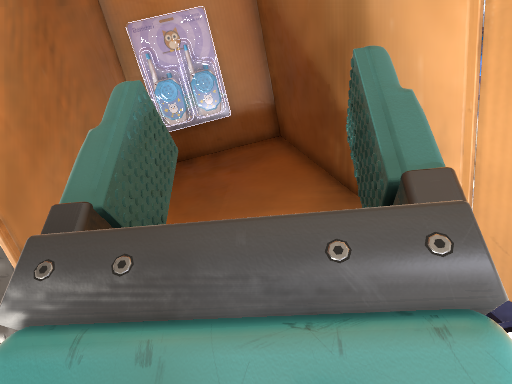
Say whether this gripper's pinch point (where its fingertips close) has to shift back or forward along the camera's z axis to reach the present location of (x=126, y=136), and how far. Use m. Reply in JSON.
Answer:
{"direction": "back", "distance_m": 0.024}

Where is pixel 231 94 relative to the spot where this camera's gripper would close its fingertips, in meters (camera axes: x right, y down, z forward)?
(-0.051, -0.176, 0.593)

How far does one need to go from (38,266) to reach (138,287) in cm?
2.4

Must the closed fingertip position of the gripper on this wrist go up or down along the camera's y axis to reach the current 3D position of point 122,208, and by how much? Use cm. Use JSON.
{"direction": "down", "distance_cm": 3.7}

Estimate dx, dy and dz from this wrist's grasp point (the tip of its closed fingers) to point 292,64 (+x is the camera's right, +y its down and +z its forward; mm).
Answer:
(61, -176, 425)

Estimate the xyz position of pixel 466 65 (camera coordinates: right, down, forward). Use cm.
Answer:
(13.3, -8.0, 21.3)

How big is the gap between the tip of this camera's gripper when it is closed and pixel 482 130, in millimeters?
176

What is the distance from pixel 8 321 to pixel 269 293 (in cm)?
5.2

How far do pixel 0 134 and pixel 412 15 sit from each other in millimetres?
291

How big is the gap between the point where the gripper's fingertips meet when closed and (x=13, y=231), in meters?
0.165

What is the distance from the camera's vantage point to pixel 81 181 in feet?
0.305

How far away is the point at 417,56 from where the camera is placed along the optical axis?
0.254m

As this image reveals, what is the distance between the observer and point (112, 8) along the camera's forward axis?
62.3cm

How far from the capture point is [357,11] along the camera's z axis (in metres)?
0.319

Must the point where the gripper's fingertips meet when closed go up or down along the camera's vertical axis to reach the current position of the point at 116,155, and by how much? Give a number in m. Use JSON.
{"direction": "down", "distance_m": 0.022}

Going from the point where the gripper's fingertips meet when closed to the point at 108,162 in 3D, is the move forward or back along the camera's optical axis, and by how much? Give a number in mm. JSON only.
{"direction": "back", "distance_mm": 31}

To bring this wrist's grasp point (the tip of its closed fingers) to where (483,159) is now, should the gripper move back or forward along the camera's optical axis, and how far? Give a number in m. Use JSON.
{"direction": "forward", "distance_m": 0.099}

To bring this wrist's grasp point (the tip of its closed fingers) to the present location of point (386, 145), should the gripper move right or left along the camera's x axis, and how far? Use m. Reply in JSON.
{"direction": "right", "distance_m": 0.034}

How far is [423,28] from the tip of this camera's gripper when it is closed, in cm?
18.5

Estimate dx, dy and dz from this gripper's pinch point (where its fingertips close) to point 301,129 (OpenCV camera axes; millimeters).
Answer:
(82, -79, 473)
